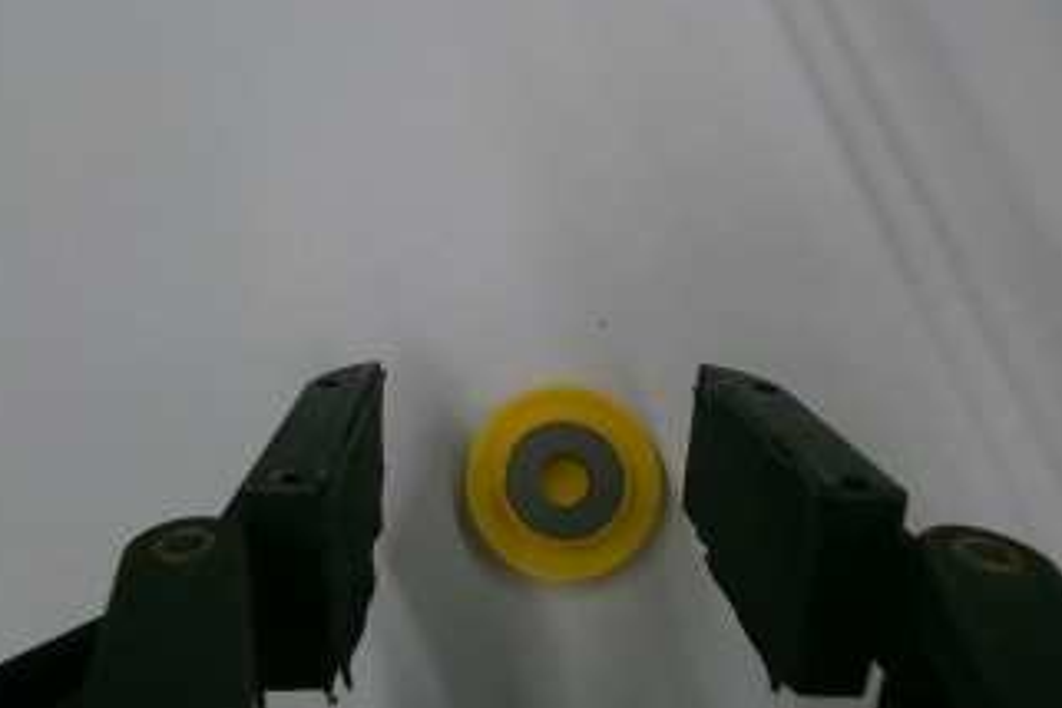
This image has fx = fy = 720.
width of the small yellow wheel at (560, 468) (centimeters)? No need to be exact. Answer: 3 cm
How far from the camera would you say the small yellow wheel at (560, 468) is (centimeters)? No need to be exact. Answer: 11 cm
